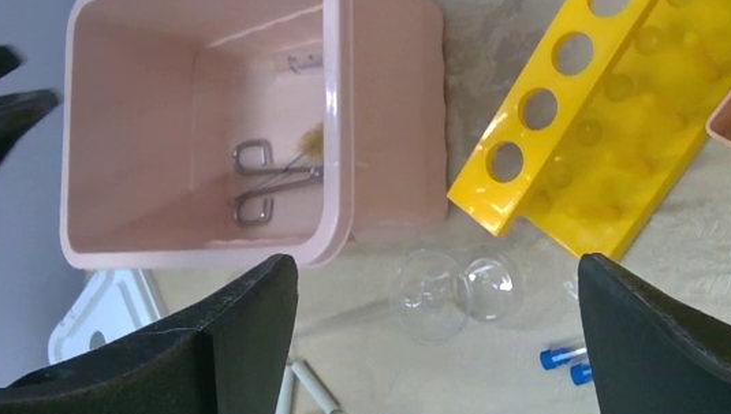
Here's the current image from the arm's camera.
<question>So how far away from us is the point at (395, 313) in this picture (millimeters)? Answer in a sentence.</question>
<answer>From where the picture was taken, the point at (395, 313) is about 456 mm away.</answer>
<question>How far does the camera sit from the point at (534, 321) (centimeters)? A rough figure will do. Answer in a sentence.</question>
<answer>The point at (534, 321) is at a depth of 38 cm.</answer>
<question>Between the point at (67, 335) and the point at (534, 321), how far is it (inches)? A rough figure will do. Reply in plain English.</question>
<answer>Straight-line distance, the point at (534, 321) to the point at (67, 335): 23 in.</answer>
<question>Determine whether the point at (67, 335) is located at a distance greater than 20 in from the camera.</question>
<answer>Yes.</answer>
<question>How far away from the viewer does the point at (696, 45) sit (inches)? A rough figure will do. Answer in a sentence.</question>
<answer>In this image, the depth of the point at (696, 45) is roughly 12 in.</answer>
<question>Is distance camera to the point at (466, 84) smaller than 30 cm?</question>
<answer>No.</answer>
